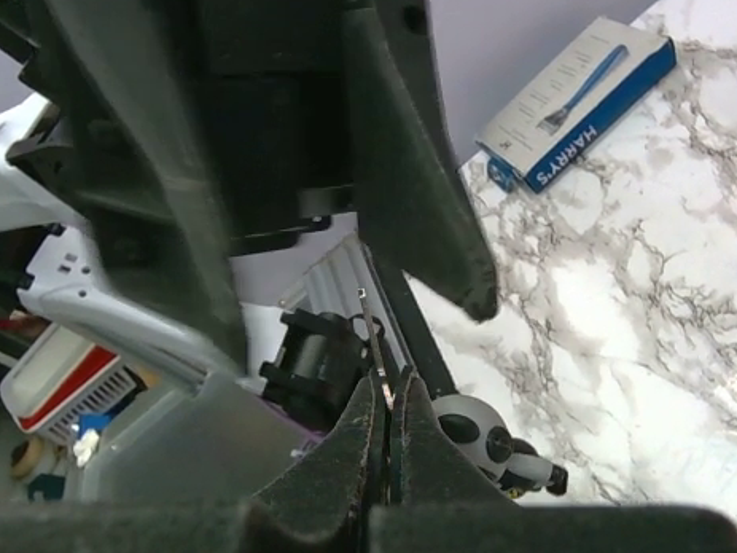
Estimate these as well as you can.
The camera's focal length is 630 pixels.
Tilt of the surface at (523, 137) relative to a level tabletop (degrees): 1°
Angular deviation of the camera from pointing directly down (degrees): 55°
